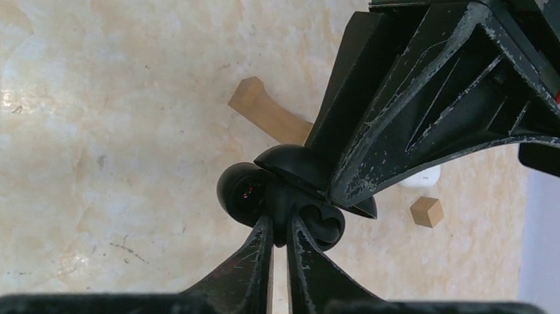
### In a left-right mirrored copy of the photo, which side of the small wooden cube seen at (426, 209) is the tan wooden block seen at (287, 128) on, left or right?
right

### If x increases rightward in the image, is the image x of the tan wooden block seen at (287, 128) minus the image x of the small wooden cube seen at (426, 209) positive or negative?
negative

